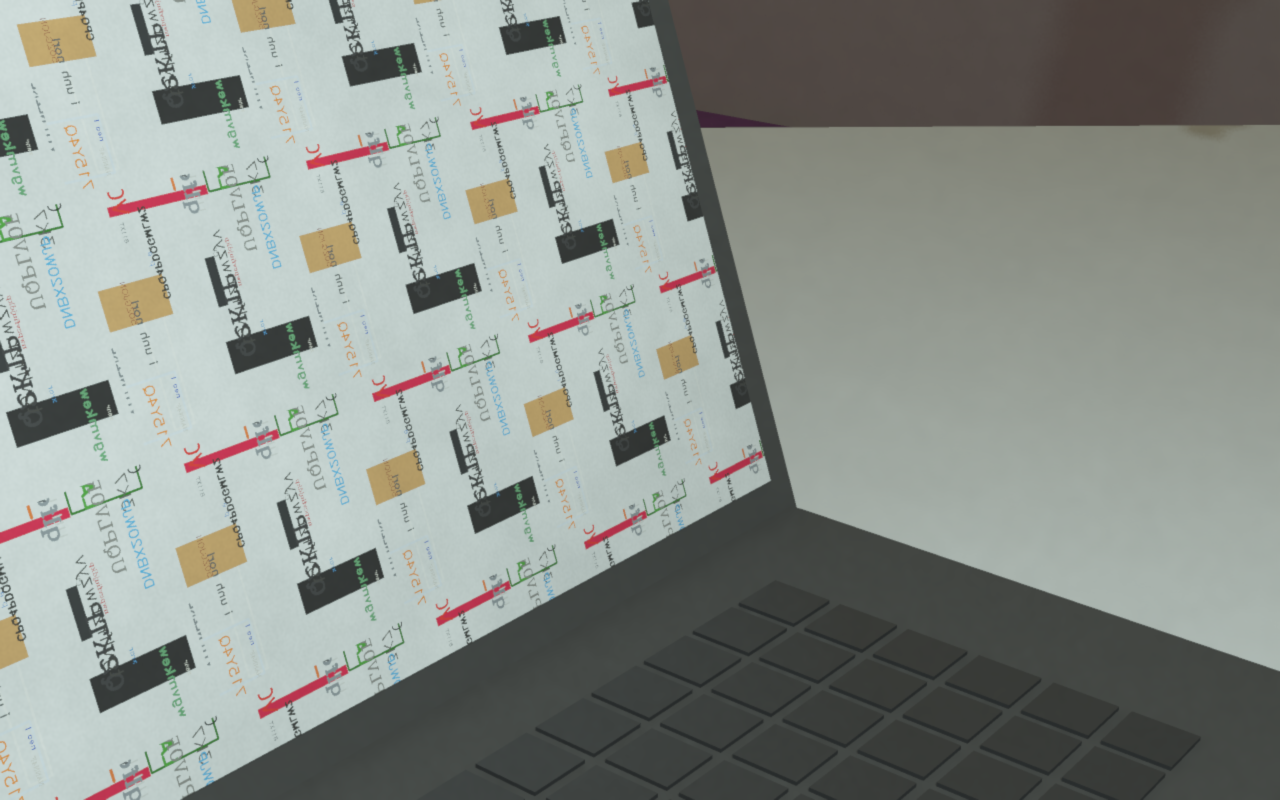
est. distance the surface at [643, 294] to the surface at [895, 536] (metres) ... 0.11
farthest of the surface at [697, 89] and the surface at [643, 294] ... surface at [697, 89]
depth of the surface at [1139, 592] (metres) ... 0.50
foreground pick, the surface at [394, 194] vs the surface at [664, 263] ... surface at [394, 194]
the surface at [1230, 555]–the surface at [1139, 592] distance (metres) ... 0.04
